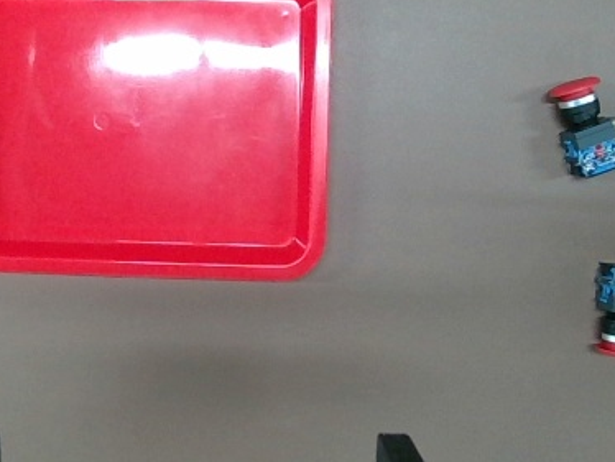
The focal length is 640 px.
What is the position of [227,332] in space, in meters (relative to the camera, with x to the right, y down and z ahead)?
(-0.073, 0.091, 0.572)

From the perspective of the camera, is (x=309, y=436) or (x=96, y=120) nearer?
(x=96, y=120)

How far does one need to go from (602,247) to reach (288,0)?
1.133 feet

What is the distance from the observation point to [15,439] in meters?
0.57

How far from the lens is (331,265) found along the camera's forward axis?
57.1 cm

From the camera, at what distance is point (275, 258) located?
0.55 m

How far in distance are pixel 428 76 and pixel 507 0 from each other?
0.09m

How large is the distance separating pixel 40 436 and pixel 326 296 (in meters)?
0.30

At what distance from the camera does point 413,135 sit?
0.56 metres

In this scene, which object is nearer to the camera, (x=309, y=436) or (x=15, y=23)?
(x=15, y=23)

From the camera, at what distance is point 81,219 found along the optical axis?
0.55 meters

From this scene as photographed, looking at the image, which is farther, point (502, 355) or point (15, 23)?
point (502, 355)

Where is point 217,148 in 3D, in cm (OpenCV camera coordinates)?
(-7.9, -7.2, 54.9)

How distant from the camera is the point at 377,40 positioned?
1.795 feet

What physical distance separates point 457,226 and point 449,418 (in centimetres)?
17.4

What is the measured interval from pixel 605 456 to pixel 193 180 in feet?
1.46

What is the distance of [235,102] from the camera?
1.788 ft

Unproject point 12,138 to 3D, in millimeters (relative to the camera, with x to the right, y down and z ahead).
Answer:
(-262, -81, 535)

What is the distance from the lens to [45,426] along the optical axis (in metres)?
0.57

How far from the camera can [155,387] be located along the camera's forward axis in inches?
22.64

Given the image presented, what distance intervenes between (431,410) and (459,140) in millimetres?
241
